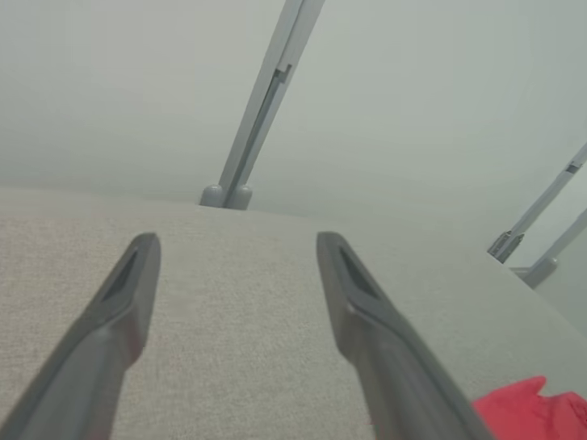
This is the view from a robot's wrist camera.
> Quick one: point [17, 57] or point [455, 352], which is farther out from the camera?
point [17, 57]
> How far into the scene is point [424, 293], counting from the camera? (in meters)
0.505
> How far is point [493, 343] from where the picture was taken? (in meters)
0.480
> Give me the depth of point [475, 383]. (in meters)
0.403
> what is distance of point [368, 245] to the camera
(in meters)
0.563
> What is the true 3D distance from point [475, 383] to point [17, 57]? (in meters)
0.695
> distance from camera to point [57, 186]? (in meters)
0.652
